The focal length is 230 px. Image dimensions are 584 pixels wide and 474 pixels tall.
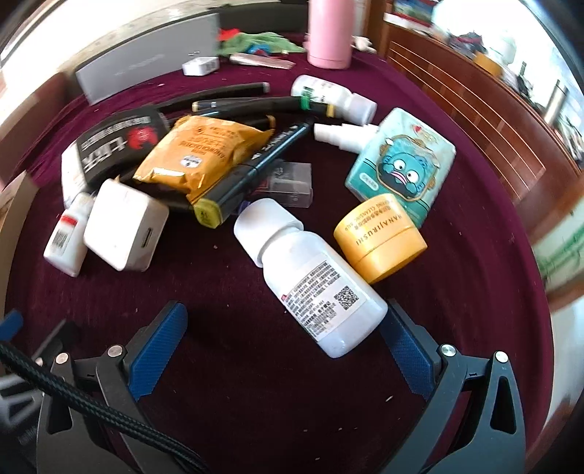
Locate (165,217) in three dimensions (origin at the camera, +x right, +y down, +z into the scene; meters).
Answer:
(-0.068, -0.014, 0.121)

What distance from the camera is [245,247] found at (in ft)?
0.361

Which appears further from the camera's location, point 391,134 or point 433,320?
point 391,134

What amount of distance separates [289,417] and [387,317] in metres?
0.068

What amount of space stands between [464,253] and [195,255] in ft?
0.597

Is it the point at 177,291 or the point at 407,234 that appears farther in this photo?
the point at 177,291

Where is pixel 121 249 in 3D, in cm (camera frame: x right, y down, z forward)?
(-8.8, 0.5, 10.3)

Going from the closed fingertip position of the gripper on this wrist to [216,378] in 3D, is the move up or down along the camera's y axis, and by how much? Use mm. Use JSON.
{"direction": "down", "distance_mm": 32}

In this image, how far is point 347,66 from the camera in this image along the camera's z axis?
0.271 metres

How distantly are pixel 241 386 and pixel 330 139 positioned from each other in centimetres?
17.2

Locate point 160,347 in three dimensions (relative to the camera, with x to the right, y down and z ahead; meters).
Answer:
(-0.051, 0.045, 0.077)

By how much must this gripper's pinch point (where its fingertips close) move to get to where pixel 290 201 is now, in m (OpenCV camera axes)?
(0.005, -0.060, 0.008)

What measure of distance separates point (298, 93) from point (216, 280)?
187mm

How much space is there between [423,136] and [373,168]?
4.9 centimetres

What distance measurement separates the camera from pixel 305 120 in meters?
0.166

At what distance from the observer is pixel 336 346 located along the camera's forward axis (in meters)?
0.080

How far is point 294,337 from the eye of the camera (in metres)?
0.104

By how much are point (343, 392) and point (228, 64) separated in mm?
440

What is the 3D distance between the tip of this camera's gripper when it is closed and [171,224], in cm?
8.7

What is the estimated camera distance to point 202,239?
0.131 m

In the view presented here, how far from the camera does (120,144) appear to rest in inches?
5.50

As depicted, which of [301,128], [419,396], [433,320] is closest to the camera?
[419,396]

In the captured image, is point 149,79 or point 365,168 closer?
point 365,168

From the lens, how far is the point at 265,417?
8.4cm

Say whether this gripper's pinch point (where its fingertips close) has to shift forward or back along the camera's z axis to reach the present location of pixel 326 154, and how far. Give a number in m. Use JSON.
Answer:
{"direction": "forward", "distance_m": 0.036}

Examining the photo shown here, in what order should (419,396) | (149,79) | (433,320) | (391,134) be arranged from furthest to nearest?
1. (149,79)
2. (391,134)
3. (433,320)
4. (419,396)

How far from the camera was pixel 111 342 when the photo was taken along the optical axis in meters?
0.099
